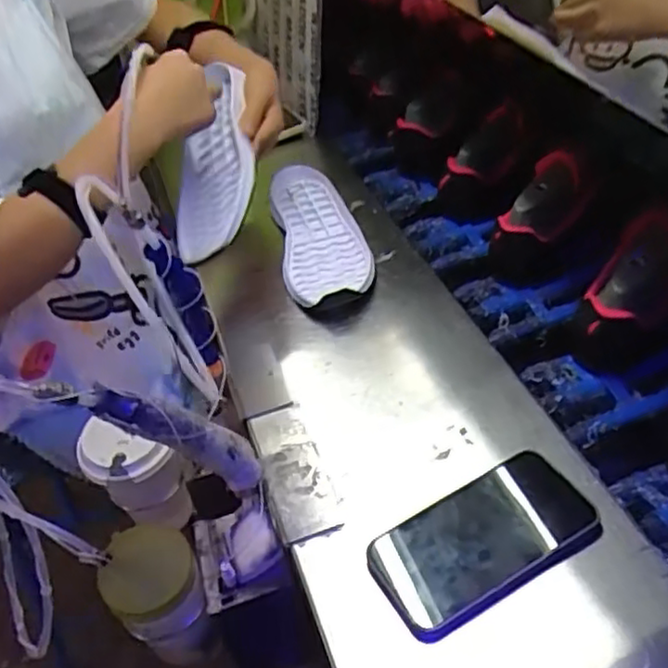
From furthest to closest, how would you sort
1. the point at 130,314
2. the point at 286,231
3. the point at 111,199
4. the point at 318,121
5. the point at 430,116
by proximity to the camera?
the point at 318,121, the point at 430,116, the point at 286,231, the point at 130,314, the point at 111,199

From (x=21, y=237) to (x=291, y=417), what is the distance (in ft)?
0.911

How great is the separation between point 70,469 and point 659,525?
64.8cm

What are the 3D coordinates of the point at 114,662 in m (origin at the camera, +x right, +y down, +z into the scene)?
(-0.409, 0.613, 1.282)

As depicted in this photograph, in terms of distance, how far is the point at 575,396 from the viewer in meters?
0.665

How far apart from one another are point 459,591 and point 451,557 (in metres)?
0.024

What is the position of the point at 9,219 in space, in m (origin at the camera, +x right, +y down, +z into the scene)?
(-0.271, -0.096, 0.574)

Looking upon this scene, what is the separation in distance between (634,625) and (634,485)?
14.1cm

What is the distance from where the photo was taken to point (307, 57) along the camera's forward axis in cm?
113.2

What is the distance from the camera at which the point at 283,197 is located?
919 mm

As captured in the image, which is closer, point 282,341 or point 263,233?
point 282,341

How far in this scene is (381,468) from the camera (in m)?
0.573

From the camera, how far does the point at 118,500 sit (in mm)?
675

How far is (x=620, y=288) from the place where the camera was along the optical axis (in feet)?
2.057

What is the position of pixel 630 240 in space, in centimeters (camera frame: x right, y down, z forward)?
(28.8, -9.1, 66.9)

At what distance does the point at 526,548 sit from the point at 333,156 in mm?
806

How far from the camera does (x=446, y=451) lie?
58.3 cm

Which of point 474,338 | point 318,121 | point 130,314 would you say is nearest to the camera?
point 474,338

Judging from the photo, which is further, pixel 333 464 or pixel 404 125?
pixel 404 125

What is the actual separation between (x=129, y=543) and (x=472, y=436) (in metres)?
0.304

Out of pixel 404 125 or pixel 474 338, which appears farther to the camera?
pixel 404 125

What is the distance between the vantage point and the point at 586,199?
724 mm

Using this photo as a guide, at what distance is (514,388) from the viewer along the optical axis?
0.626m
